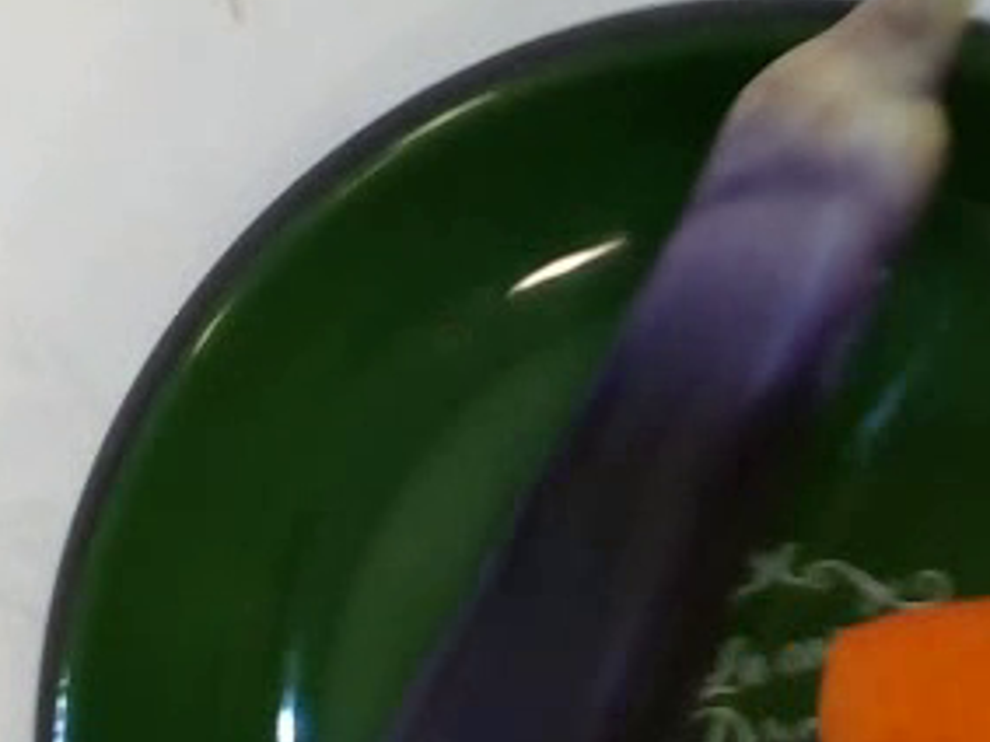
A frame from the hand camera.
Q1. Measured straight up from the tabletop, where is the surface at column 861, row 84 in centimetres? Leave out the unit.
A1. 4.6

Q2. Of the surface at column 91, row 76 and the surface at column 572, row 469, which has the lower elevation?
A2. surface at column 91, row 76

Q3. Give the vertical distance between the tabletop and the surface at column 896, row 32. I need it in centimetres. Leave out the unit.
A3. 4.6

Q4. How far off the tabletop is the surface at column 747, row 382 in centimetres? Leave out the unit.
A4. 4.1

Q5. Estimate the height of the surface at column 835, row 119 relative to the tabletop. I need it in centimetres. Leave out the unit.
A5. 4.7

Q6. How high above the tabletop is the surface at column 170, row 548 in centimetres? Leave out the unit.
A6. 2.4

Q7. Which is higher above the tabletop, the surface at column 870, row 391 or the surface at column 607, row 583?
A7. surface at column 607, row 583

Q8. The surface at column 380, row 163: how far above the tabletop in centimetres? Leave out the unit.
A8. 3.3

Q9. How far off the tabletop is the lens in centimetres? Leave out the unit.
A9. 33.4

